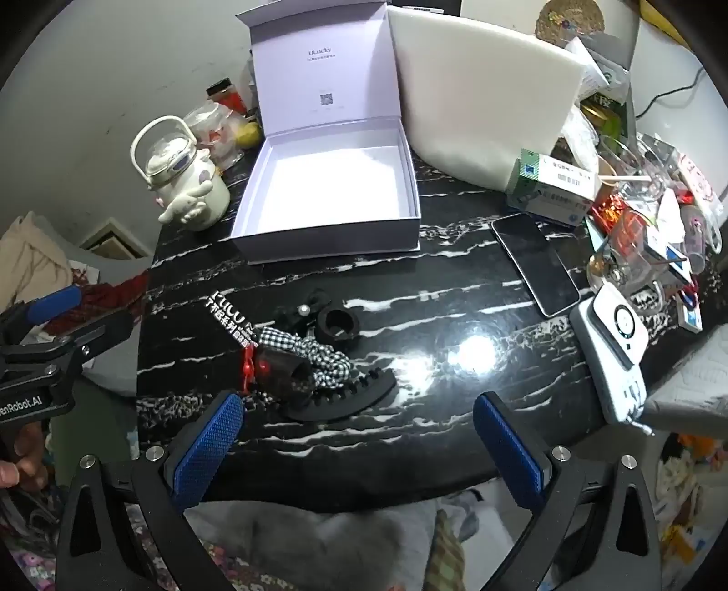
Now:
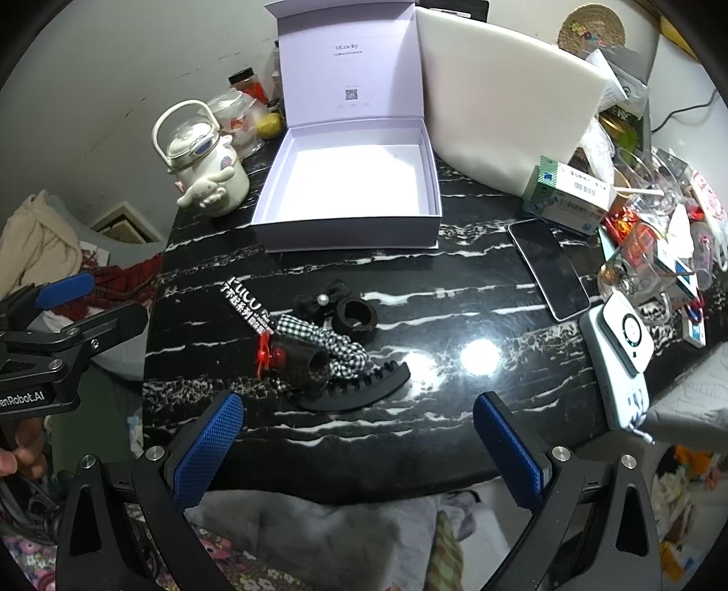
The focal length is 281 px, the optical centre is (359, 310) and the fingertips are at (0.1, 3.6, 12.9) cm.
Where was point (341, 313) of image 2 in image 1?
[322, 322]
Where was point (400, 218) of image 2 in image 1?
[379, 222]
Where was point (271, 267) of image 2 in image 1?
[254, 279]
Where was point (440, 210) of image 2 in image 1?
[419, 211]
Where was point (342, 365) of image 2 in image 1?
[326, 375]
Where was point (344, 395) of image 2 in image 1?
[331, 404]
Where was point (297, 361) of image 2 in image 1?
[281, 373]
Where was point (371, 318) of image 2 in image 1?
[354, 326]
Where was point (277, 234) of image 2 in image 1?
[257, 246]
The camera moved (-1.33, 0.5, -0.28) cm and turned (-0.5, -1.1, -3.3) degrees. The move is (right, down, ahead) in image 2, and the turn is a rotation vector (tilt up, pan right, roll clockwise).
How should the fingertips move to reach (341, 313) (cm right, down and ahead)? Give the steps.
Same point in image 1: (322, 322)
Lens distortion: small
Without the rotation = (322, 322) rotated by (0.5, 1.1, 3.3) degrees = (327, 318)
Shift in x = 327 - 341 = -14 px
Pixels from centre = 327 - 359 = -32 px
Depth = (focal length · move right - pixels from centre · move ahead) / shift = (281 · (-1.33) - (-32) · (-0.28)) / (-14) = (-373.73 - 8.96) / (-14) = -382.69 / (-14) = 27.3 cm
Right of the camera = (x - centre x) · depth / focal length = (341 - 359) · 27.3 / 281 = -1.7 cm
Down from the camera = (y - centre y) · depth / focal length = (313 - 310) · 27.3 / 281 = 0.3 cm
Offset = (right, down, depth) - fingertips = (-1.7, 0.3, 27.3) - (0.1, 3.6, 12.9) = (-1.8, -3.3, 14.4) cm
Would closing now pinch that exact spot? no
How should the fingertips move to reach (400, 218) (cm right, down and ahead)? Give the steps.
Same point in image 1: (379, 222)
Lens distortion: too large to triangulate
Estimated depth ≈ 28.8 cm
Right of the camera ≈ 4.5 cm
Down from the camera ≈ -9.9 cm
Offset = (right, down, depth) - fingertips = (4.5, -9.9, 28.8) - (0.1, 3.6, 12.9) = (4.4, -13.5, 15.9) cm
Would closing now pinch that exact spot? no
